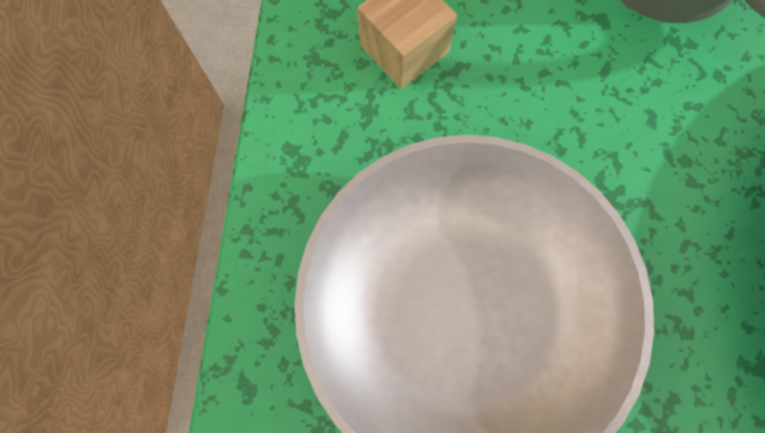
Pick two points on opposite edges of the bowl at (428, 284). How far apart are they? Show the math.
Actual span ≈ 12.2 cm
Edge pixels: (297, 284), (649, 284)
Apparent span = 649 - 297 = 352 px
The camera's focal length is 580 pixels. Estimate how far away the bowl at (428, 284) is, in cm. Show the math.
Distance from the camera = focal length · actual span / apparent span = 580 · 12.2 / 352 = 20.1 cm
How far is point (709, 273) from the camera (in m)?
0.228
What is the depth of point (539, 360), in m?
0.216
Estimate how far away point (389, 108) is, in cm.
24.6
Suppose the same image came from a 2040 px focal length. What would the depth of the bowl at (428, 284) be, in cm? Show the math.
Distance from the camera = focal length · actual span / apparent span = 2040 · 12.2 / 352 = 70.7 cm
